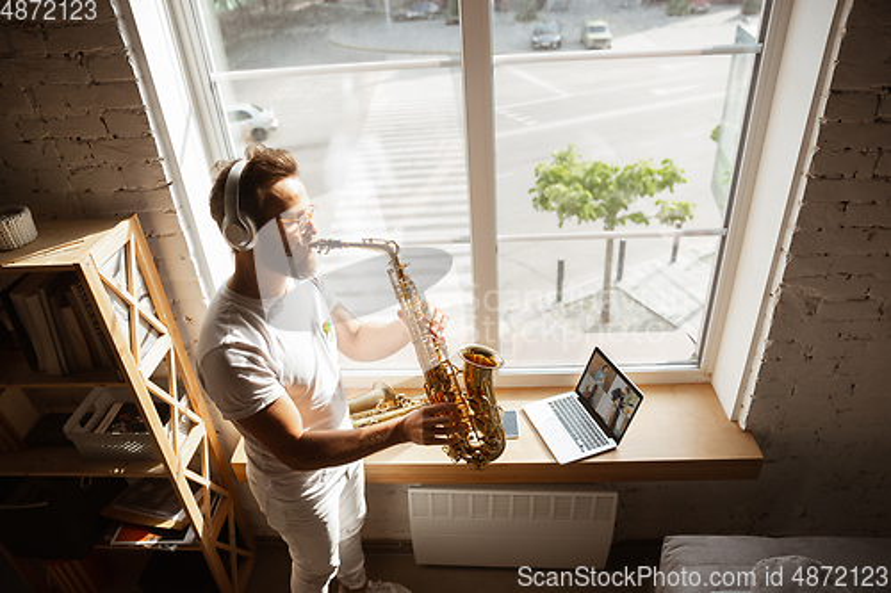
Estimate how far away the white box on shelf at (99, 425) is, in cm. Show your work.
Edge pixels: (63, 432), (148, 432)
True size ≈ 29.7 cm
Size in the image = 148 - 63 = 85 px
Focal length ≈ 570 px
Distance = focal length × true size / size in the image = 570 × 29.7 / 85 = 199.2 cm
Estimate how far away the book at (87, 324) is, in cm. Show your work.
Edge pixels: (71, 283), (107, 367)
True size ≈ 28.2 cm
Size in the image = √((107 - 71)² + (367 - 283)²) = 91 px
Distance = focal length × true size / size in the image = 570 × 28.2 / 91 = 176.6 cm
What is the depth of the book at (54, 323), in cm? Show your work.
Edge pixels: (52, 273), (62, 374)
True size ≈ 31.3 cm
Size in the image = √((62 - 52)² + (374 - 273)²) = 101 px
Distance = focal length × true size / size in the image = 570 × 31.3 / 101 = 176.6 cm
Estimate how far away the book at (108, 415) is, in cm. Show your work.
Edge pixels: (120, 402), (98, 433)
True size ≈ 14.0 cm
Size in the image = √((120 - 98)² + (433 - 402)²) = 38 px
Distance = focal length × true size / size in the image = 570 × 14.0 / 38 = 210.0 cm
